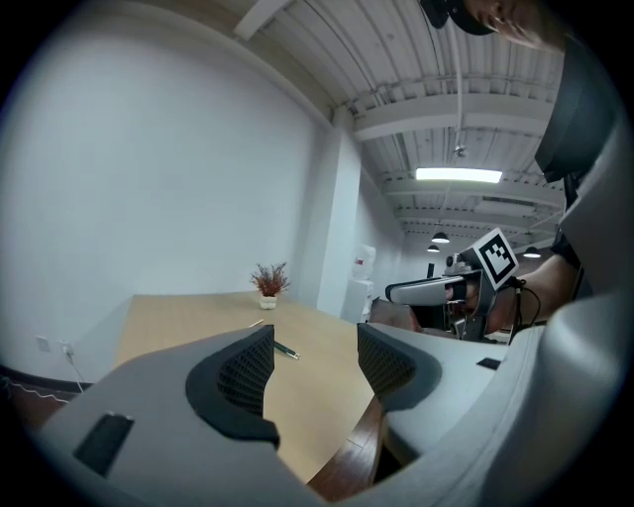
Quick one: depth of the squeegee at column 282, row 349?
0.48 m.
The squeegee at column 282, row 349 and pixel column 448, row 189: distance?
3.54 m.
Which has the larger distance to the camera, pixel column 355, row 150 or pixel column 381, row 217?
Pixel column 381, row 217.
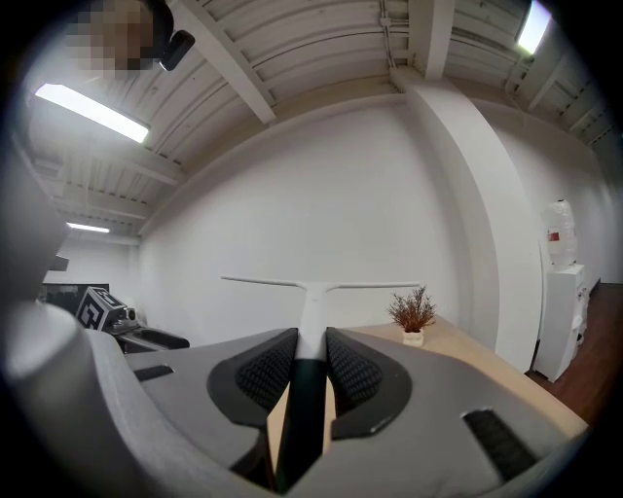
Quick one: depth of pixel column 351, row 164?
1.05 m.
Pixel column 263, row 200 and pixel column 201, row 279: distance?
1.19 m.
Which has the larger distance to the camera, pixel column 221, row 137 or pixel column 332, row 319?
Pixel column 221, row 137.
